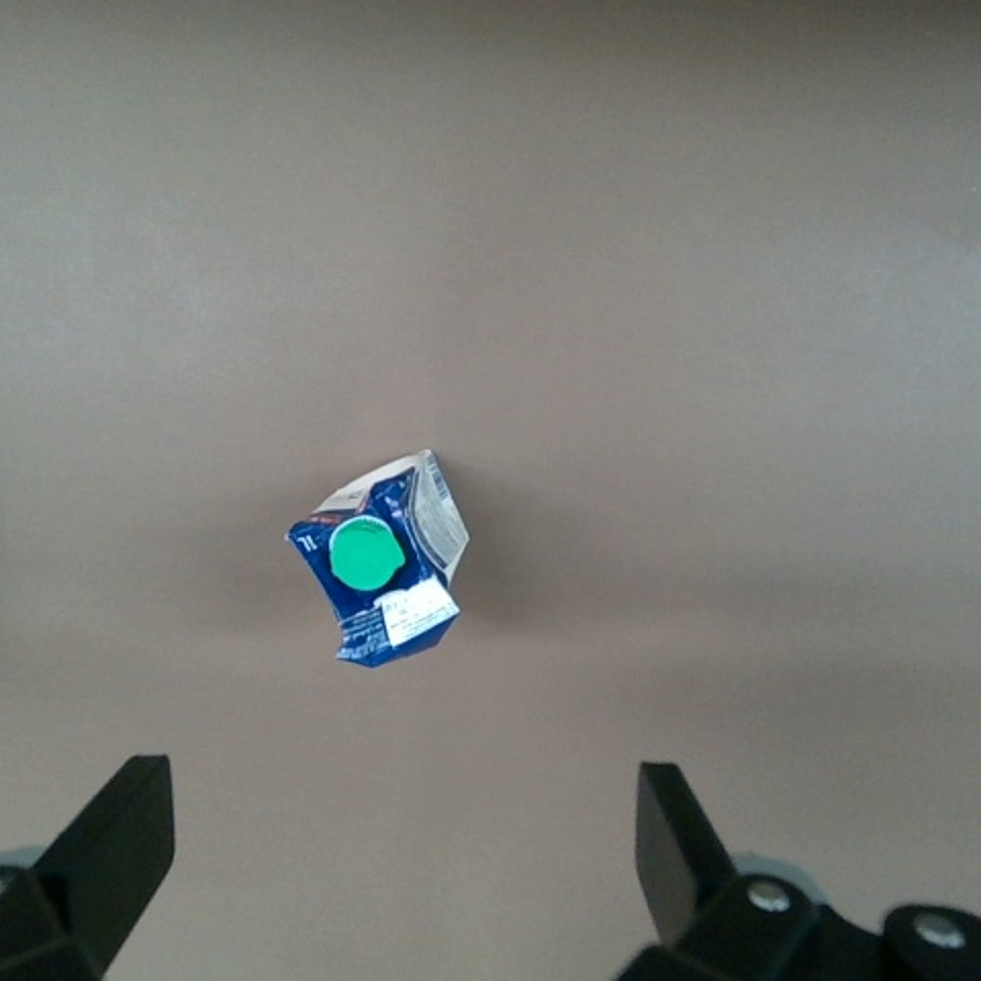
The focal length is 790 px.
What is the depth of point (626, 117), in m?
0.527
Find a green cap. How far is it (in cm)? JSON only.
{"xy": [366, 552], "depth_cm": 38.9}
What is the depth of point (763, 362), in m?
0.546
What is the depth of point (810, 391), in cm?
54.8
